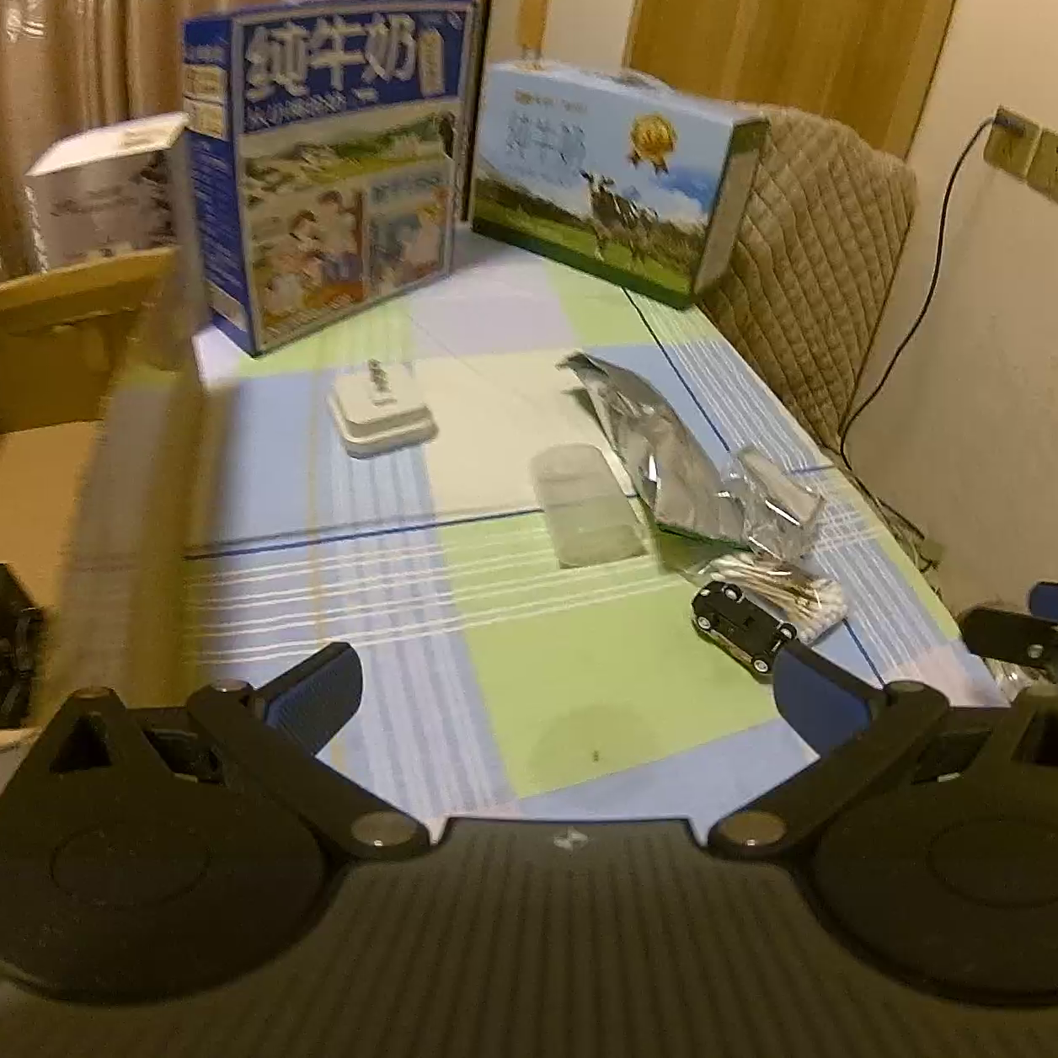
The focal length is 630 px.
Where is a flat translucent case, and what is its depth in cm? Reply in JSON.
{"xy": [587, 503], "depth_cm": 40.0}
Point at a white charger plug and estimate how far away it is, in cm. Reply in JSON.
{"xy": [381, 410], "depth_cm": 39.8}
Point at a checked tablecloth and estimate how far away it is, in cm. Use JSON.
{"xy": [587, 638], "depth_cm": 33.5}
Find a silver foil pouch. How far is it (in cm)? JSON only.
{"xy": [654, 444], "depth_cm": 37.5}
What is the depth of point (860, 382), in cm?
100.7
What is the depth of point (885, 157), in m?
0.74
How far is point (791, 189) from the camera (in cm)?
72.8
